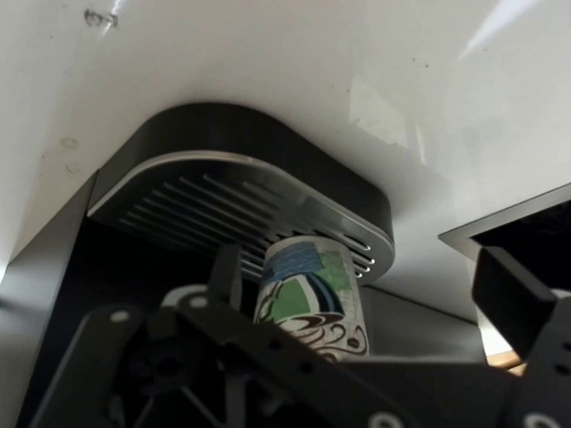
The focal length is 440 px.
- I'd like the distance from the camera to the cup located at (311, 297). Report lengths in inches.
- Around 10.1 in
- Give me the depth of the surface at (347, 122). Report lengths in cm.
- Around 25.0 cm
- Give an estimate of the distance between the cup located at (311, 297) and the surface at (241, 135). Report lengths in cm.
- Around 10.2 cm
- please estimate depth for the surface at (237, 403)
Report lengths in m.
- Around 0.099 m
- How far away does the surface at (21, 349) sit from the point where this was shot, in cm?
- Around 25.3 cm
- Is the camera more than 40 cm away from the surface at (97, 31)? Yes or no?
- No
